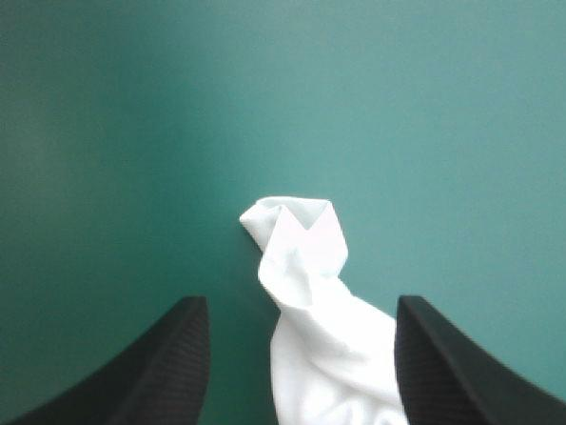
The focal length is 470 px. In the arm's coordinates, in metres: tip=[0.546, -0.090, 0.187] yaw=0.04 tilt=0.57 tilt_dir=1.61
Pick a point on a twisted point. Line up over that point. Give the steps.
Twisted point: pixel (296, 233)
Spot straight below the gripper: (305, 320)
Offset right in the picture ≈ -0.004 m
Offset up in the picture ≈ 0.036 m
Picture right, in the arm's axes = (cos(yaw), sin(yaw)) = (cos(0.04), sin(0.04)) = (0.999, 0.040)
Picture up, in the arm's axes = (-sin(yaw), cos(yaw)) = (-0.040, 0.999)
Move = offset right × picture right + offset up × picture up = -0.004 × (0.999, 0.040) + 0.036 × (-0.040, 0.999) = (-0.005, 0.036) m
Target = tip + move = (0.546, -0.090) + (-0.005, 0.036) = (0.541, -0.054) m
Distance to move = √((-0.005)² + 0.036²) = 0.036 m
Lined up already (within 0.02 m)? 0.036 ≥ 0.02, so no
